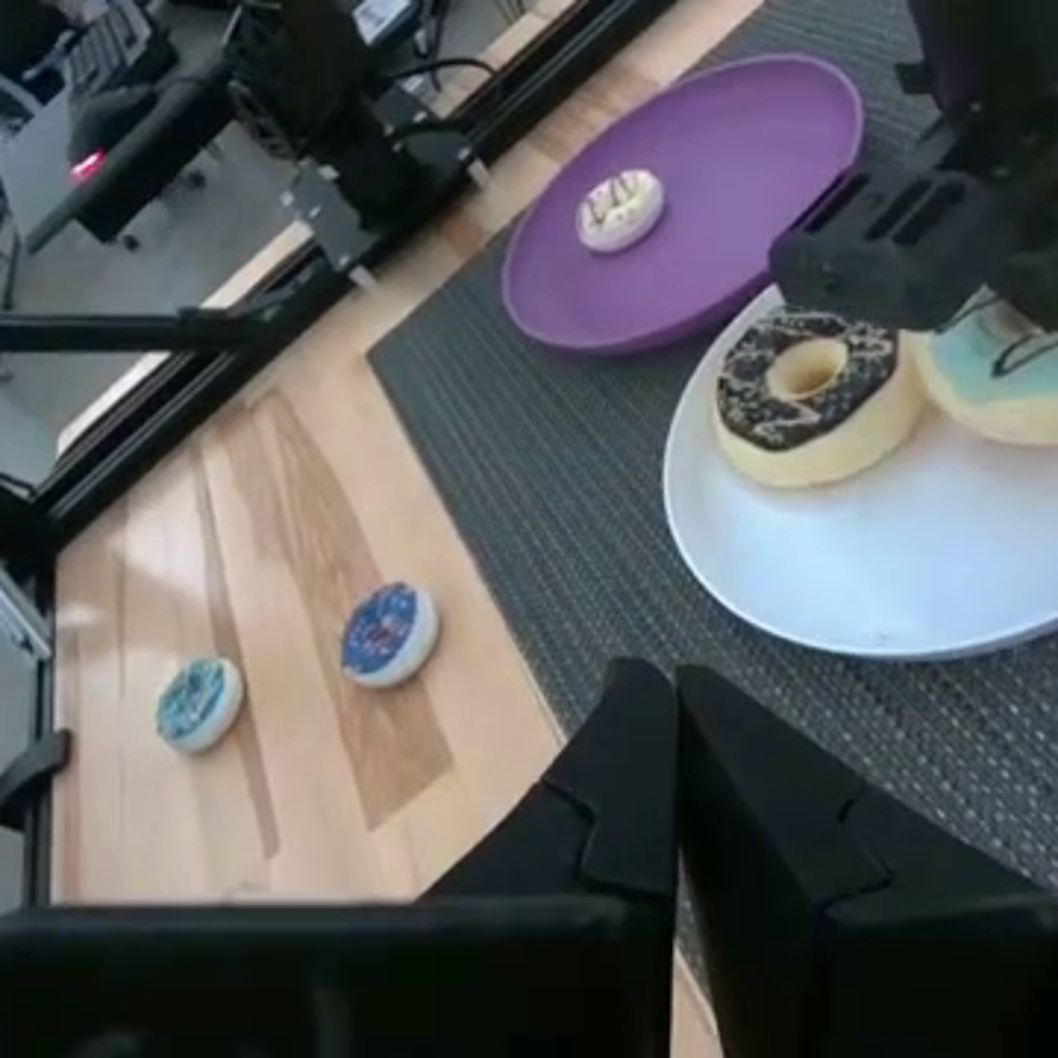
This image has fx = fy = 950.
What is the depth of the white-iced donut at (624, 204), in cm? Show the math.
Actual size ≈ 4.7 cm
Edges: (580, 232), (661, 191)
Size in the image = sqrt((661 - 580)^2 + (232 - 191)^2) = 91 px
Distance from the camera = focal length * actual size / size in the image = 950 * 4.7 / 91 = 49.1 cm
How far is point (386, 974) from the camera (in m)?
0.035
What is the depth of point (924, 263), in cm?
22.2
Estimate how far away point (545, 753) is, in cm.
36.0
